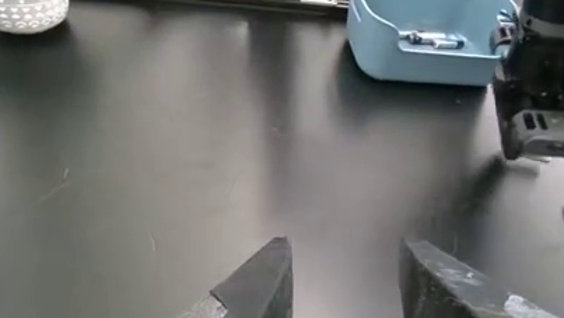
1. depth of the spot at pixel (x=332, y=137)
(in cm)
Approx. 46.2 centimeters
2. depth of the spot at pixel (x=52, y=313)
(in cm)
Approx. 29.8 centimeters
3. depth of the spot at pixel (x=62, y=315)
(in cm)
Approx. 29.8 centimeters
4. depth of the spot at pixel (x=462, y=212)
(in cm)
Approx. 40.9 centimeters
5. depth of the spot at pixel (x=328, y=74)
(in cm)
Approx. 54.4 centimeters
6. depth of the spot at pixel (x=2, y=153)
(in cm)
Approx. 39.3 centimeters
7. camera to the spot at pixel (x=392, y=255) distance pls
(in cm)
Approx. 36.4 centimeters
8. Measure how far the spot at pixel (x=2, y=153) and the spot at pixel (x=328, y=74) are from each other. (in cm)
Approx. 34.4 centimeters
